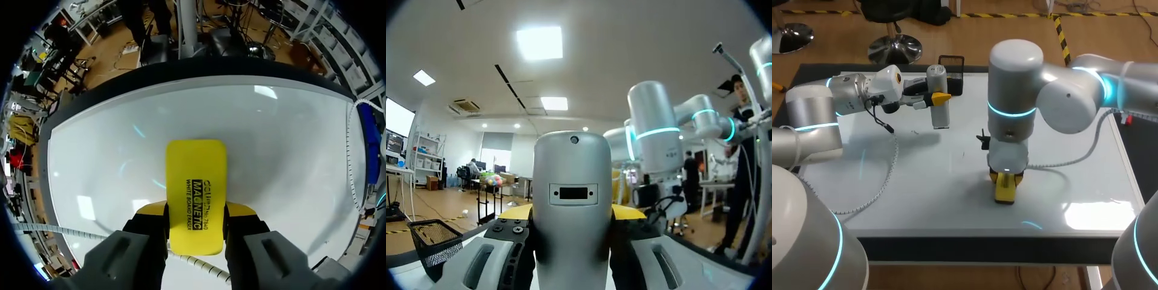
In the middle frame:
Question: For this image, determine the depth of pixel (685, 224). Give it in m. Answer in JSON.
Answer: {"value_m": 1.71}

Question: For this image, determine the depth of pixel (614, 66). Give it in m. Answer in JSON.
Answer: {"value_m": 2.04}

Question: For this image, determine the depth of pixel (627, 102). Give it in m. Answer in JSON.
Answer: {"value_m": 3.14}

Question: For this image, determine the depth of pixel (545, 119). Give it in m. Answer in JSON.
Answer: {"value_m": 4.17}

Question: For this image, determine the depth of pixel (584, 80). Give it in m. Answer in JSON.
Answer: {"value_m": 2.48}

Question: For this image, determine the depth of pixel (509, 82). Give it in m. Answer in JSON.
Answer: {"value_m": 2.41}

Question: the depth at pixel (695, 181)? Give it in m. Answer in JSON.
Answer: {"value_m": 1.86}

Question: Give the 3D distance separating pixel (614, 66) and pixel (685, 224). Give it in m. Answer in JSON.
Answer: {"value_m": 2.99}

